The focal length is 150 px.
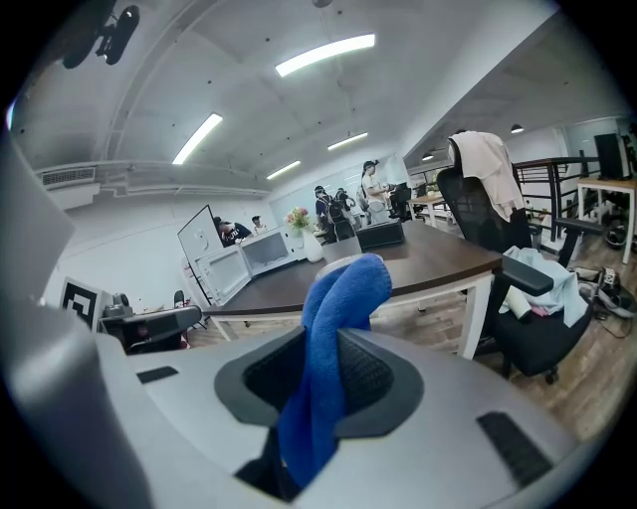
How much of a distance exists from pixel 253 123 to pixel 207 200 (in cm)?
233.6

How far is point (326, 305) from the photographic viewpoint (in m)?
0.108

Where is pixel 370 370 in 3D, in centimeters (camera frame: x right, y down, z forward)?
(2.7, 6.4, 6.8)

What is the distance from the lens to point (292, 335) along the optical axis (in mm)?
94

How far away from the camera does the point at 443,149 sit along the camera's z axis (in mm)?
3776

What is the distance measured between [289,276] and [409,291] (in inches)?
21.80

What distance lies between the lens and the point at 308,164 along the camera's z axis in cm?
507.8

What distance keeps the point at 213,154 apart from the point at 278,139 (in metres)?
1.923

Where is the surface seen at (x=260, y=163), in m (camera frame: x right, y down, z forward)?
(-2.204, -3.316, 4.763)

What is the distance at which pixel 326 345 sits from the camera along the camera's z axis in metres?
0.101

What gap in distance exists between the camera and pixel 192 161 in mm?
2808

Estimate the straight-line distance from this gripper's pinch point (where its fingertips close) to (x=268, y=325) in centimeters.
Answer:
197.6

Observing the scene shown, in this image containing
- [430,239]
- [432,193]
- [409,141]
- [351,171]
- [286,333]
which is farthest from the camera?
[351,171]

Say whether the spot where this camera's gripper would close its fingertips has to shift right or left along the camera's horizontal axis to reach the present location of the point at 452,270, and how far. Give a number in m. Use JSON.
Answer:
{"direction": "right", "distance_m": 0.336}

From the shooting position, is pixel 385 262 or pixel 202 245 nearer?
pixel 385 262

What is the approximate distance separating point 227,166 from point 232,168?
0.192 meters

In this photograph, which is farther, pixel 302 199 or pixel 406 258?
pixel 302 199

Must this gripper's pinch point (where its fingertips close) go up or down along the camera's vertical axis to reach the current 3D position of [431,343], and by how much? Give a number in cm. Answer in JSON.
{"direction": "down", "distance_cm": 56.3}

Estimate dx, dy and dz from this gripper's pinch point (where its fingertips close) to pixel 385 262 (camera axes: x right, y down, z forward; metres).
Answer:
(0.234, -0.023, 0.393)

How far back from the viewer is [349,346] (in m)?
0.088

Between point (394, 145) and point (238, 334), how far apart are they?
6.611 meters

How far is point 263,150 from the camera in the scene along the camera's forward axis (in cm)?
402.7

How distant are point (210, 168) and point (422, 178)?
21.972 ft

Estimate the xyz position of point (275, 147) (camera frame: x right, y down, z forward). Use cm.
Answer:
(-146.8, -344.5, 412.8)

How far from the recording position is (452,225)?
265.0 cm

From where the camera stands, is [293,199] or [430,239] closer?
[430,239]

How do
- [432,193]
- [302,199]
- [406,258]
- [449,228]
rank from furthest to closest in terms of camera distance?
1. [302,199]
2. [449,228]
3. [432,193]
4. [406,258]
